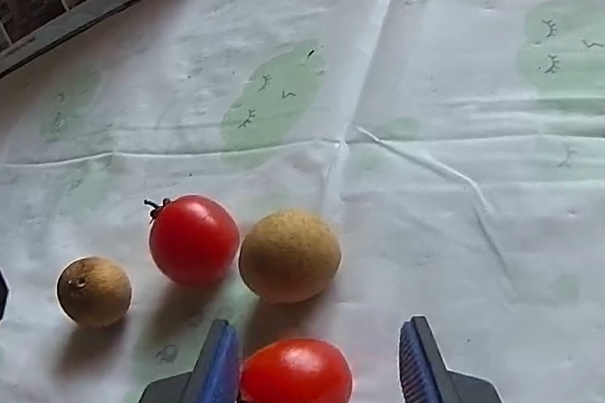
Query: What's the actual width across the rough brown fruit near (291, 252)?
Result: About 28 millimeters, judging by the image.
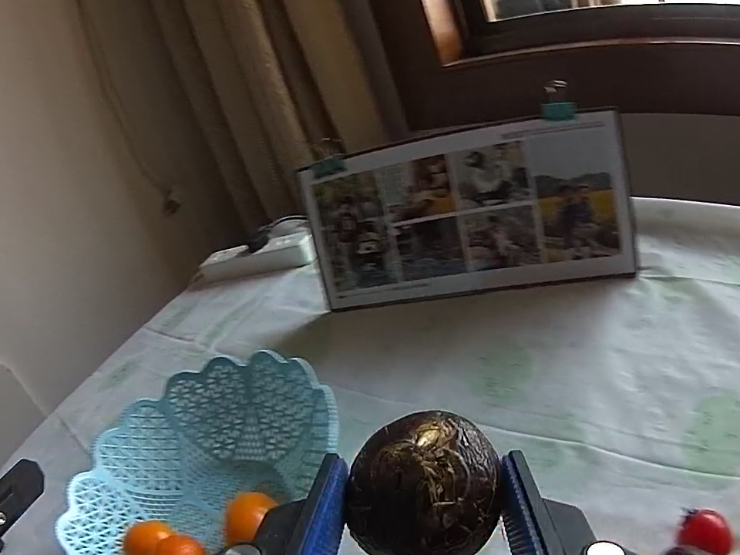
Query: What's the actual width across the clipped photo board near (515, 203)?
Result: About 141 millimeters, judging by the image.
